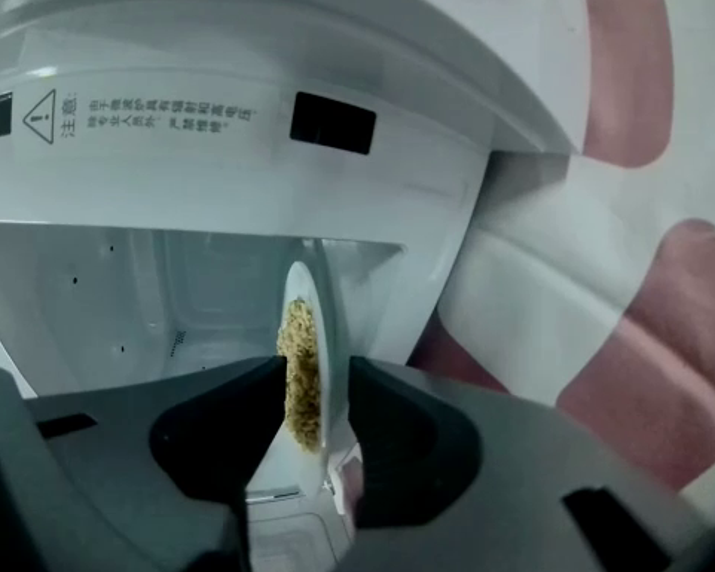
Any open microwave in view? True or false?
true
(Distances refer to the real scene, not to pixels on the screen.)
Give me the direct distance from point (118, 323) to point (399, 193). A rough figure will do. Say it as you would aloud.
thirty-two centimetres
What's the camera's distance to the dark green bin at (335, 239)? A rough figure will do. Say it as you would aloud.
not found
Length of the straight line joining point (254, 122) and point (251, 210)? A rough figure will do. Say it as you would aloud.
two centimetres
